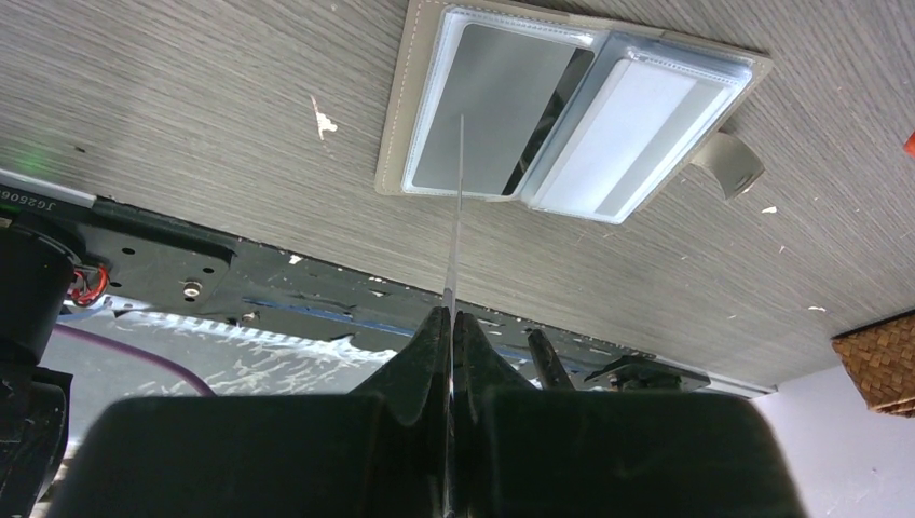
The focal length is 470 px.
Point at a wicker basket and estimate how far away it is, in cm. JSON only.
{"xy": [875, 350], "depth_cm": 50.1}
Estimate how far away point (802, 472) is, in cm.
68.7
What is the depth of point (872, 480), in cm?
62.7
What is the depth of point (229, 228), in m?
0.258
